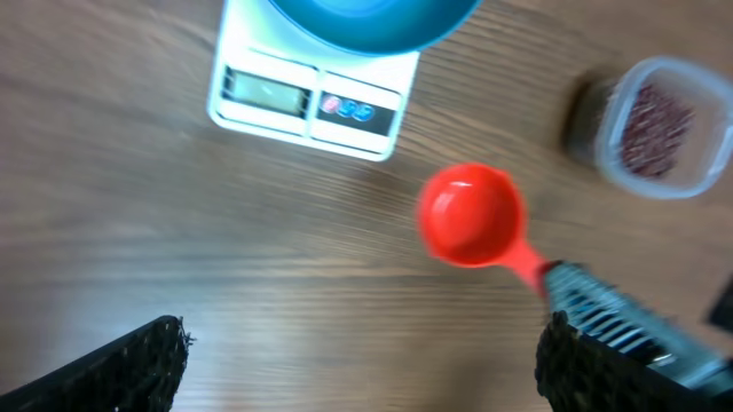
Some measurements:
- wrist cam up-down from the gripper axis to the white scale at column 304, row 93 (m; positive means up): 0.023
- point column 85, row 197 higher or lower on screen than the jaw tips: higher
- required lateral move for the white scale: left
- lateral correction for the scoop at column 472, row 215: right
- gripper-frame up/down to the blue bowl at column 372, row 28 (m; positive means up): 0.070
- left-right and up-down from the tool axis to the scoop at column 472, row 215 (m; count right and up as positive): (0.070, -0.042)
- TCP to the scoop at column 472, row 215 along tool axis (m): 0.149
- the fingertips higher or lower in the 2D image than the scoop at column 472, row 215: lower
